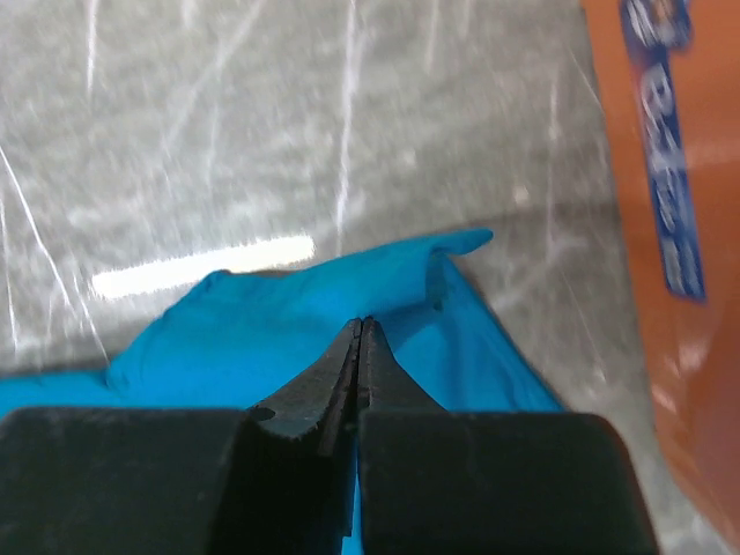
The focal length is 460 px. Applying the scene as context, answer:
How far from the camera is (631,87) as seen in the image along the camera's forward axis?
0.192m

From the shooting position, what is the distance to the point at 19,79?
257mm

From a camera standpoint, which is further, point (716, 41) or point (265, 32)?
point (265, 32)

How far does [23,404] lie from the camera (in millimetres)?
269

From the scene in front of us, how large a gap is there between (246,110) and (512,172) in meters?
0.152

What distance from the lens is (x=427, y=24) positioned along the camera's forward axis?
0.244 meters

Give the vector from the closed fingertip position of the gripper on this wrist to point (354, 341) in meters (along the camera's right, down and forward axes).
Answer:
(-0.001, -0.001, -0.026)

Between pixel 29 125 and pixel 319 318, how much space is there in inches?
7.94

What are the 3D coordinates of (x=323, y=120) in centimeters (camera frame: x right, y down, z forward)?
(-3.1, -8.6, 25.2)

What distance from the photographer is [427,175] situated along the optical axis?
0.253 metres

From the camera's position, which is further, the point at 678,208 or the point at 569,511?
the point at 678,208

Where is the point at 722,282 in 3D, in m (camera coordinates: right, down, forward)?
(0.117, 0.003, 0.153)

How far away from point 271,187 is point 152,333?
0.366 feet

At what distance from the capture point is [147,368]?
0.869ft

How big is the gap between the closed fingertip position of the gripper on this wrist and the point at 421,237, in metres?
0.118

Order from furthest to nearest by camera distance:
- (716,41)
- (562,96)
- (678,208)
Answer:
(562,96) → (678,208) → (716,41)

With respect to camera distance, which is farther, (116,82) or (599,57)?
(116,82)

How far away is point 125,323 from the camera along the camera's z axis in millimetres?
271

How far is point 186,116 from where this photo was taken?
255 millimetres

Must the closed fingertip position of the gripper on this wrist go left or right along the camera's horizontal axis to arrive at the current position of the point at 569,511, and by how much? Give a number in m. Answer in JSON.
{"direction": "right", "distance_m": 0.018}

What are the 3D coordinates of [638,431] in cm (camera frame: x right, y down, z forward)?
(15.2, 9.2, 26.4)

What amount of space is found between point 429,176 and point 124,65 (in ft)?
0.600

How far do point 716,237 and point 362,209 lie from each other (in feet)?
0.537

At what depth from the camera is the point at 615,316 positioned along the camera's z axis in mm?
257

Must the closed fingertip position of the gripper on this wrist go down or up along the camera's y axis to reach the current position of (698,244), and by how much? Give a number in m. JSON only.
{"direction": "up", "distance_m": 0.030}

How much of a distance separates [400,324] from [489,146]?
11.0cm

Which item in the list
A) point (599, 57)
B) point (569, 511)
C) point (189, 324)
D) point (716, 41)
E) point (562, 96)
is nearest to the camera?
point (569, 511)
